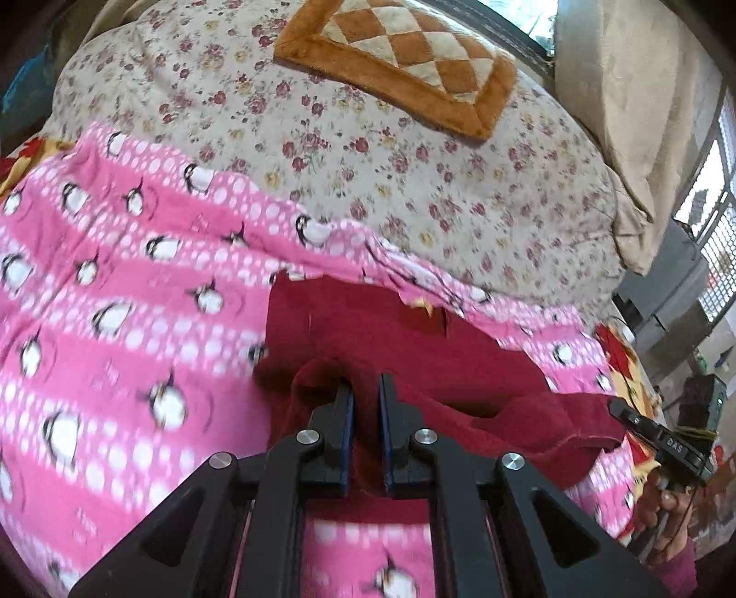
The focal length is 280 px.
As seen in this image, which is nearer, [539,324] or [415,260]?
[415,260]

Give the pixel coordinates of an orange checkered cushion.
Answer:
[400,60]

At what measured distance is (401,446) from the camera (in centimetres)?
7.6

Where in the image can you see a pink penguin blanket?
[115, 322]

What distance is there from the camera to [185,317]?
253mm

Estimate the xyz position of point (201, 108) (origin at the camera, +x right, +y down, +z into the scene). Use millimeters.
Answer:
(-273, -326, 314)

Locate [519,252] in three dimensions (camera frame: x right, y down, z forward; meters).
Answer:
(0.315, -0.117, 0.525)

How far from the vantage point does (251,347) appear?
0.267 metres

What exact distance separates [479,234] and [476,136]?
185 mm

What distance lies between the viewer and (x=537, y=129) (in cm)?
41.5

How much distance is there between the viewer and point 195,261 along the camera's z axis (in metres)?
0.323

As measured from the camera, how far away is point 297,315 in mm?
311

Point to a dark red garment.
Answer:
[414,341]

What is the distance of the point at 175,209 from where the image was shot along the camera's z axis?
0.322m

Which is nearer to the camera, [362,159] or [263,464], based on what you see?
[263,464]

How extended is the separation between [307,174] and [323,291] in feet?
0.599

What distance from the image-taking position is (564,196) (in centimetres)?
50.0

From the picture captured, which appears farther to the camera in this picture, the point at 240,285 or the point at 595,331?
the point at 595,331

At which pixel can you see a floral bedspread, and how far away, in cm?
(368, 161), 40.5 cm

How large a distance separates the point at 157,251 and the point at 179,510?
37.7 centimetres

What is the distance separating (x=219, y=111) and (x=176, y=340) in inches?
14.31
